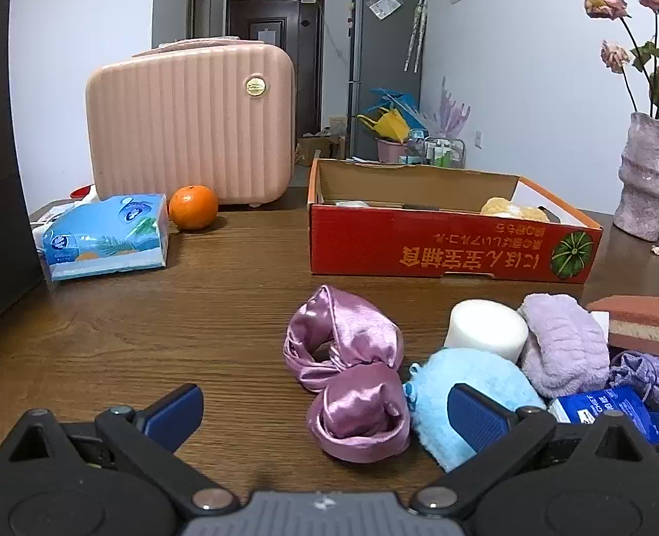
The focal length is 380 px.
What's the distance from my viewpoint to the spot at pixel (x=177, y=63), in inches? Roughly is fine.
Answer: 17 in
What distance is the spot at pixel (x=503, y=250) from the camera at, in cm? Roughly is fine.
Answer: 36 cm
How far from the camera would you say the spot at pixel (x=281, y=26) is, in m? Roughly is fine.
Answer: 3.95 m
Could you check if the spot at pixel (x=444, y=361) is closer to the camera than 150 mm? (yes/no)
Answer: no
